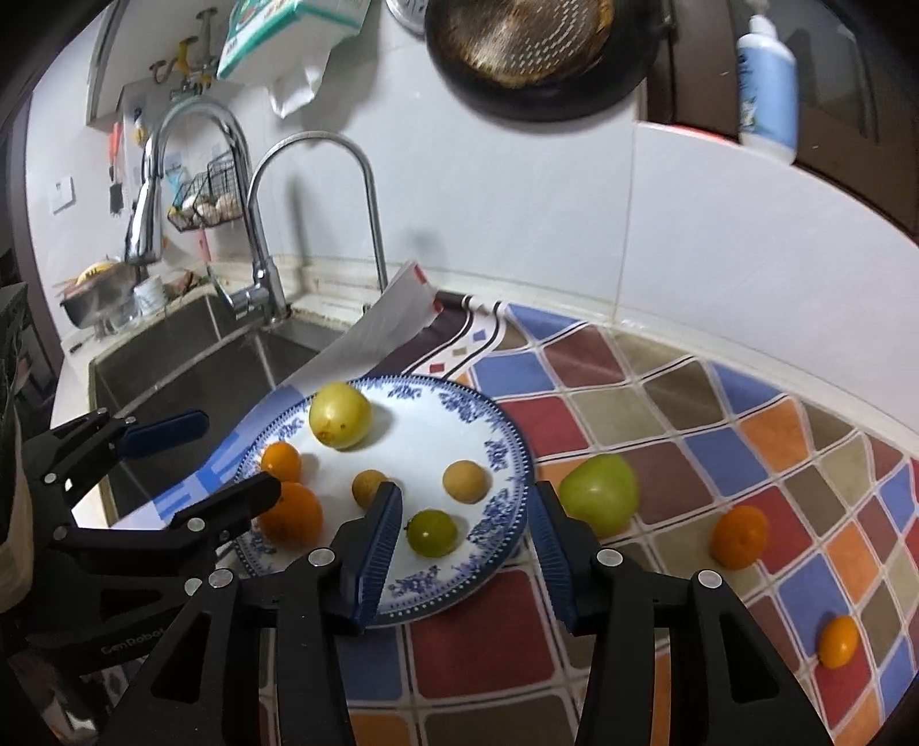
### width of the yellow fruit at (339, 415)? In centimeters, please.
about 5.0 cm

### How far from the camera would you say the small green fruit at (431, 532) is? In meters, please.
about 0.184 m

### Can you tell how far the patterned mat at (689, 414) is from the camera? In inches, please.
about 11.0 in

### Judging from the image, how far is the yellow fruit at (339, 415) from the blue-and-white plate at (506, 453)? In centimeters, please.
about 12.0 cm

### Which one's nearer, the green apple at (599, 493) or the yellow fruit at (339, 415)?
the green apple

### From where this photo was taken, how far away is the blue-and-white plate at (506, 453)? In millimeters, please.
about 244 mm

